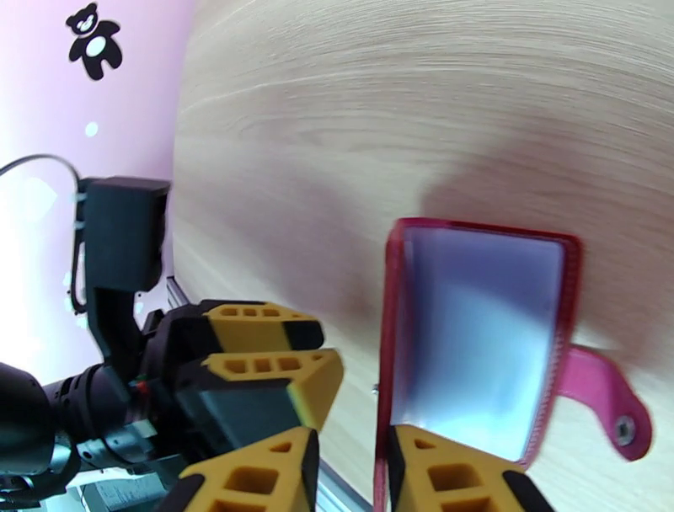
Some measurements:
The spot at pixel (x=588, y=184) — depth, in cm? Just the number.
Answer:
9.8
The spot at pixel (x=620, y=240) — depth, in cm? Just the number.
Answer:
9.2
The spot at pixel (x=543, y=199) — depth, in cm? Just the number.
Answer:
11.3
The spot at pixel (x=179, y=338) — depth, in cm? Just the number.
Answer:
16.8
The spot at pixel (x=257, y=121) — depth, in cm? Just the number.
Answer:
25.4
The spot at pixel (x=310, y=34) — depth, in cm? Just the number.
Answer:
19.3
